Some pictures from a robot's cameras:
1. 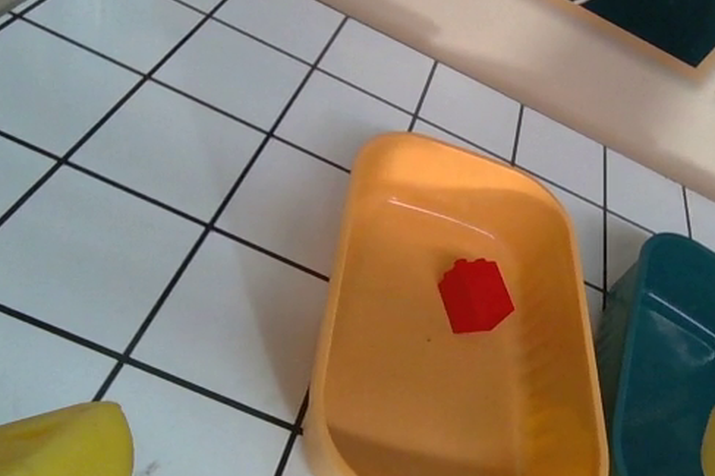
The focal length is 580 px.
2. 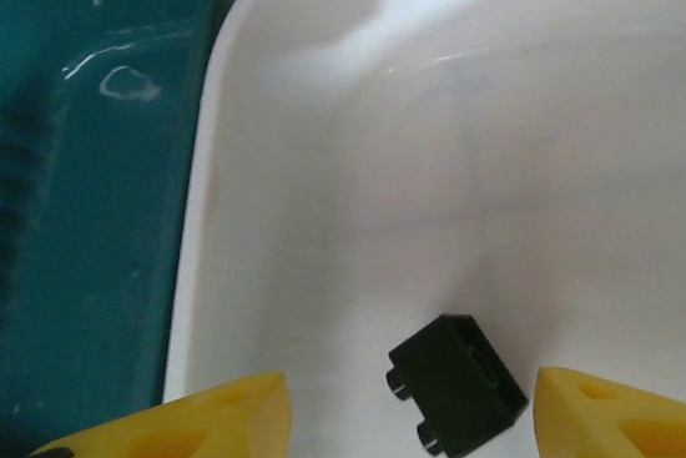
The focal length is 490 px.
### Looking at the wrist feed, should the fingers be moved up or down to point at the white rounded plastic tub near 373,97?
Up.

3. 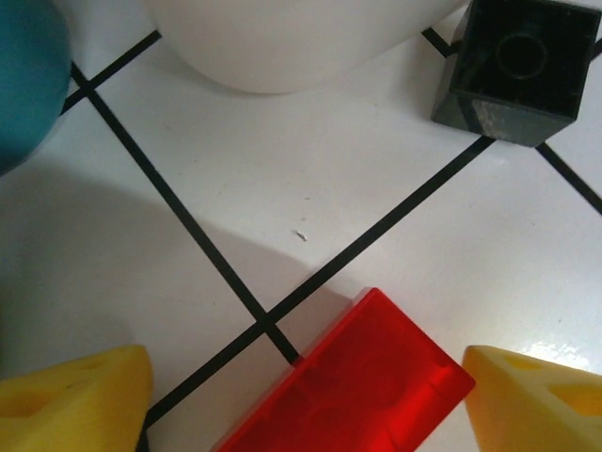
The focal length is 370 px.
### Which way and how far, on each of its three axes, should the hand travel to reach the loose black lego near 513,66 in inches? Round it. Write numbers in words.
Right two inches, up three inches, forward one inch.

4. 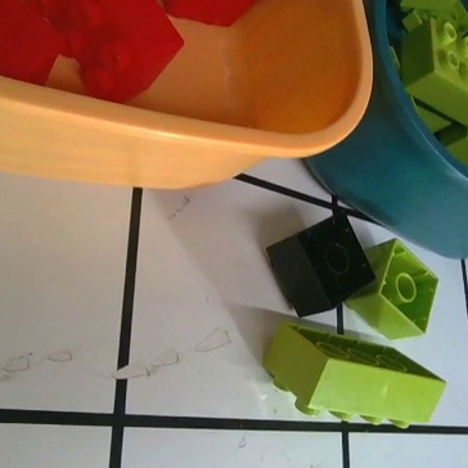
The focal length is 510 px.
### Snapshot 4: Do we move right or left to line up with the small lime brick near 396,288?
Right.

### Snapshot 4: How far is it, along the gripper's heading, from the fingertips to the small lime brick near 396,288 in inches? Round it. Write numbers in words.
Five inches.

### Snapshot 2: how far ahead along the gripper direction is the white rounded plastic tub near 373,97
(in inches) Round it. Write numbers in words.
Four inches.

